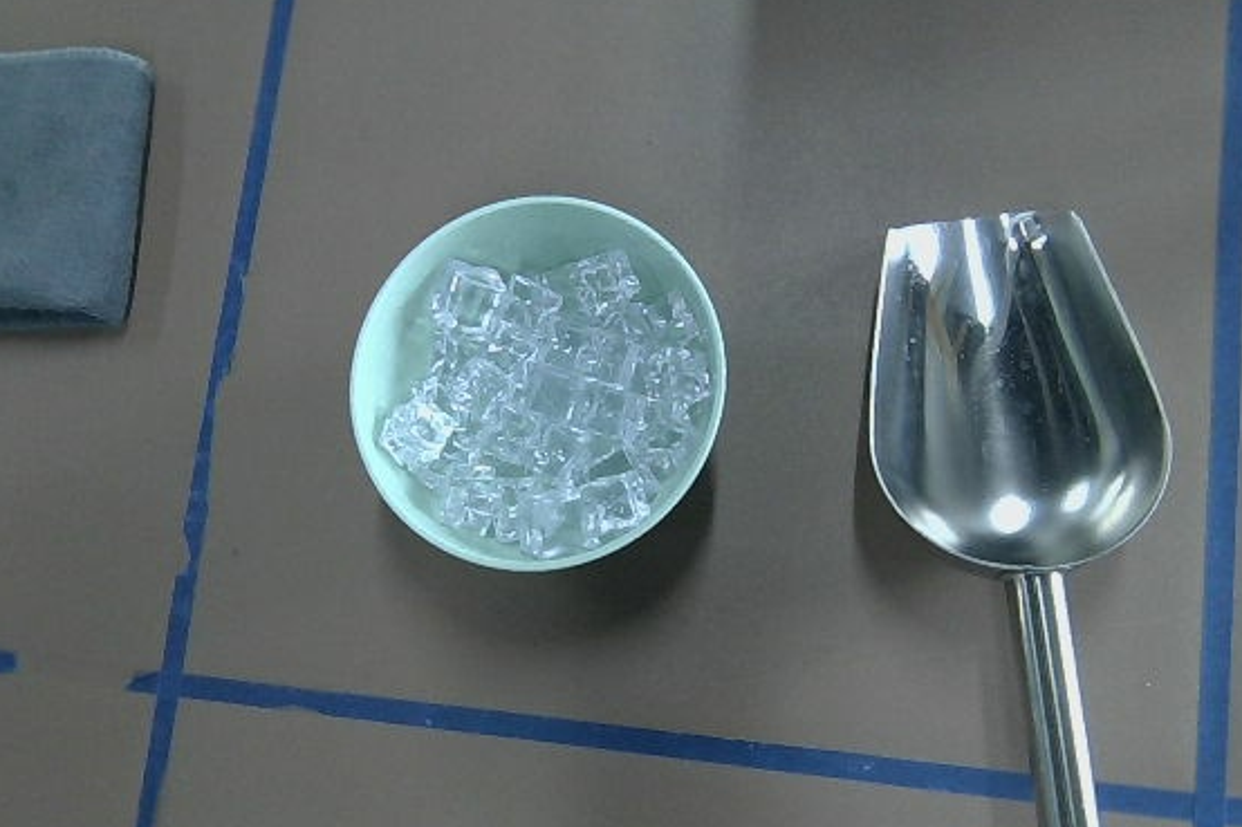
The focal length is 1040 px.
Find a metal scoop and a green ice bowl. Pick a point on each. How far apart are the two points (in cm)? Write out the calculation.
Metal scoop: pixel (1018, 438), depth: about 36.8 cm
Green ice bowl: pixel (530, 231), depth: about 38.4 cm
Gap in the image plane: about 19.1 cm
Depth gap = 38.4 - 36.8 = 1.6 cm
Distance = sqrt(gap in the image plane^2 + depth gap^2) = sqrt(19.1^2 + 1.6^2) = 19.2 cm
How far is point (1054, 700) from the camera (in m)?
0.329
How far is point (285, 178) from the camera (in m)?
0.453
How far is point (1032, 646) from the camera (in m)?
0.335
